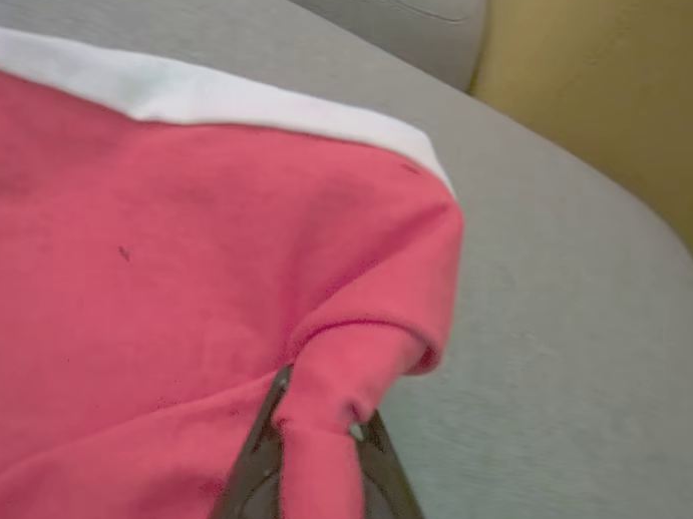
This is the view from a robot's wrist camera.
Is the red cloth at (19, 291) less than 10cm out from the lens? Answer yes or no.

No

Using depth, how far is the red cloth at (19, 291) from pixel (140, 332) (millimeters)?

About 38mm.

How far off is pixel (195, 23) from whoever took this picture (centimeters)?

25.5cm.

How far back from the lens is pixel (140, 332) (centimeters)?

It's about 15.5cm away.

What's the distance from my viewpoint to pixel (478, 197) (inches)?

Around 10.9in.

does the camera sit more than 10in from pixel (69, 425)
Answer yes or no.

No

